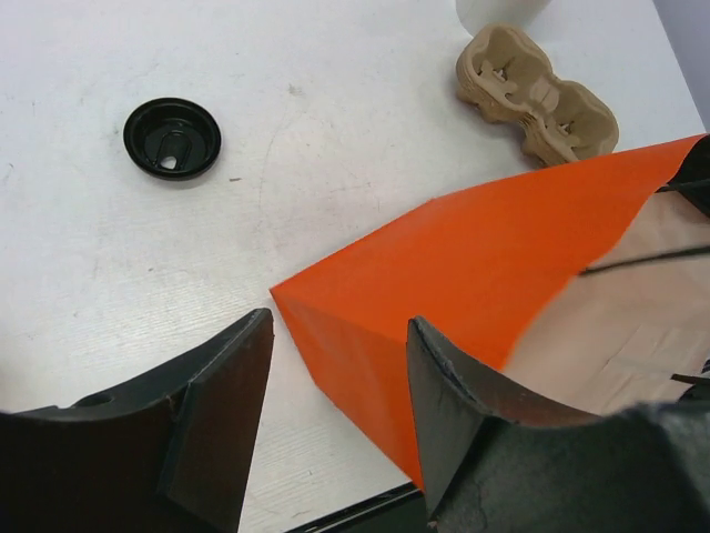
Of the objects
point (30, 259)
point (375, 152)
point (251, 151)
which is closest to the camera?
point (30, 259)

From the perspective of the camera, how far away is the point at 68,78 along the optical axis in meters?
0.43

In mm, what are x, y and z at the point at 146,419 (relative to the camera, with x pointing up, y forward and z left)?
(-21, 63, 30)

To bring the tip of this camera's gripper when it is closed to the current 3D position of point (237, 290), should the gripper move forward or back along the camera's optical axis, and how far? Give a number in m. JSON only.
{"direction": "forward", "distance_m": 0.284}

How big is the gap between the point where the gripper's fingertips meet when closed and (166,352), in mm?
312

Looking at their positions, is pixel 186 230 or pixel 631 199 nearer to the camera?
pixel 631 199

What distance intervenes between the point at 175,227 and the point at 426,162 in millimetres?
290

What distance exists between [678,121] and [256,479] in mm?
757

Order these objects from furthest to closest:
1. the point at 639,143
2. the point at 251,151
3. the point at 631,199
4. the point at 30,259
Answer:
1. the point at 639,143
2. the point at 251,151
3. the point at 30,259
4. the point at 631,199

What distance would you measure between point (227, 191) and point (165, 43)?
0.582 ft

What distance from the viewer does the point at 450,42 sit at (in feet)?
1.85

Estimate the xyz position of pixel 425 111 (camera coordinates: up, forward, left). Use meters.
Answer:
(0.196, 0.533, -0.089)

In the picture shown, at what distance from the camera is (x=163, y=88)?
1.488 ft

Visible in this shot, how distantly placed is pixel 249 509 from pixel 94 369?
0.19m

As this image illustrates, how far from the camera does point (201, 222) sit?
1.433 feet

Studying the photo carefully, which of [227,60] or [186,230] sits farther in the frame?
[227,60]

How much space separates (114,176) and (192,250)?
0.10 meters

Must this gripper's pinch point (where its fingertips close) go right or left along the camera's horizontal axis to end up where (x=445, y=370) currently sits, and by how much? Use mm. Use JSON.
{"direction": "right", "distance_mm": 25}

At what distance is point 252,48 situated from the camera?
489 millimetres

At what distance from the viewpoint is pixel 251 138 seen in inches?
18.44

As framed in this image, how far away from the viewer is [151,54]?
45.7cm

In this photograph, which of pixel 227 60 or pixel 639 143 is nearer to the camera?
pixel 227 60

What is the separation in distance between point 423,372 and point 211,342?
0.06m

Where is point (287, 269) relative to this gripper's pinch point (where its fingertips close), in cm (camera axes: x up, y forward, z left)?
(1.9, 30.1, 6.2)

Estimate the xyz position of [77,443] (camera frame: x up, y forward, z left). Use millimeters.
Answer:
(-19, 47, 30)

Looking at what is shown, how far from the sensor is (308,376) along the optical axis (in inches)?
17.12

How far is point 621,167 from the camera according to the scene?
0.27 m
